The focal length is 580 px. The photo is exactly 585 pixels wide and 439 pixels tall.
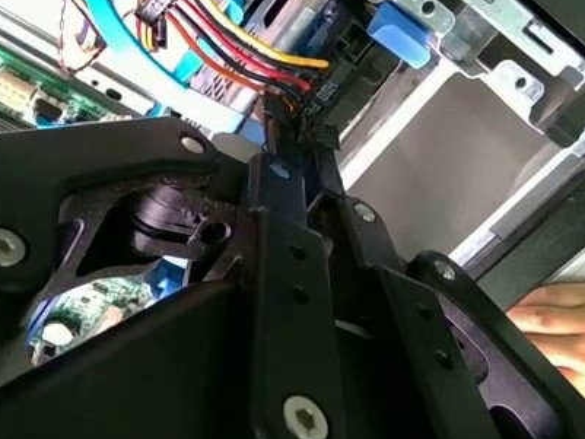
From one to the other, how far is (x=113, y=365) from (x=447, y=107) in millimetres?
219

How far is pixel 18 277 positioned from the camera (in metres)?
0.067

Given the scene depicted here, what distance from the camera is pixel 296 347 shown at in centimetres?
7.6

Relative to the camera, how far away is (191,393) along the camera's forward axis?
7.0cm

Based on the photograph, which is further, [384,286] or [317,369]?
[384,286]

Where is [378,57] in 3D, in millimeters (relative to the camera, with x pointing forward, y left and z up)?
(156, -23, 44)

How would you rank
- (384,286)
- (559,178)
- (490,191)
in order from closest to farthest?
(384,286), (559,178), (490,191)

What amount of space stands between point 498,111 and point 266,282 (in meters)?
0.168

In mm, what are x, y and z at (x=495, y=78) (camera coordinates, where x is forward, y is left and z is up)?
(160, -55, 39)

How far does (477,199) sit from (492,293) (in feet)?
0.125

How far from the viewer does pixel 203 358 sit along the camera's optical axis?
7.6cm

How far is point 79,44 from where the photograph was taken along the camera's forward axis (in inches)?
10.73

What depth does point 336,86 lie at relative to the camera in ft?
0.523

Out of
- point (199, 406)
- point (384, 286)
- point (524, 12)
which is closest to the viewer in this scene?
point (199, 406)

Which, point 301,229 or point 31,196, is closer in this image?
point 31,196

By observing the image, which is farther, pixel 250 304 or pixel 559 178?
pixel 559 178

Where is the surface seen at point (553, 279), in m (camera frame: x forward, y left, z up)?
(0.445, -0.191, -0.043)

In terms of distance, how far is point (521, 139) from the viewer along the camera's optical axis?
0.199 meters

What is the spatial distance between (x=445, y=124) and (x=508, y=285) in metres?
0.091

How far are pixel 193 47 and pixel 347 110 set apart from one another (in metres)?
0.049

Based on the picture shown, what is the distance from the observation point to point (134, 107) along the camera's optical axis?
0.308 meters

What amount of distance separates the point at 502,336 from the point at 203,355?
0.062 metres

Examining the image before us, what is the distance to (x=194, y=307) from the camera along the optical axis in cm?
8.3
